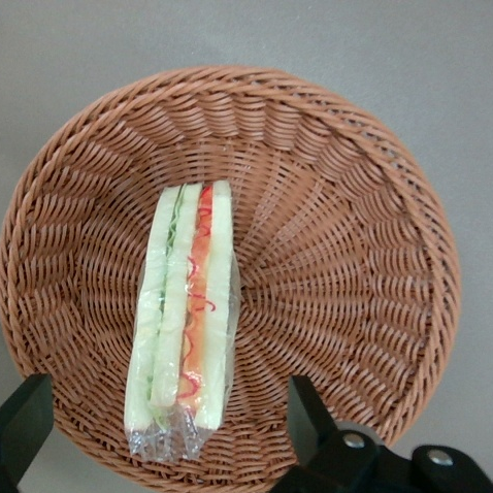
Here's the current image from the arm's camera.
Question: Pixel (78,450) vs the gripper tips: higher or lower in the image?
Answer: lower

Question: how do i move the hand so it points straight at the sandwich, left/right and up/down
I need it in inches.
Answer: right by 0.1 / up by 0.5

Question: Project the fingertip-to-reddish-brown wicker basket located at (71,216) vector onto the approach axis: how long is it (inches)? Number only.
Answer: 5.2

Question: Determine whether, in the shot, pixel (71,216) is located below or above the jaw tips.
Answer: above

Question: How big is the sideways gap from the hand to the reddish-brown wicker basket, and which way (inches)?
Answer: left by 3.1

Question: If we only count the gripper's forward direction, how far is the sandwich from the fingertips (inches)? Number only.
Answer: 2.0

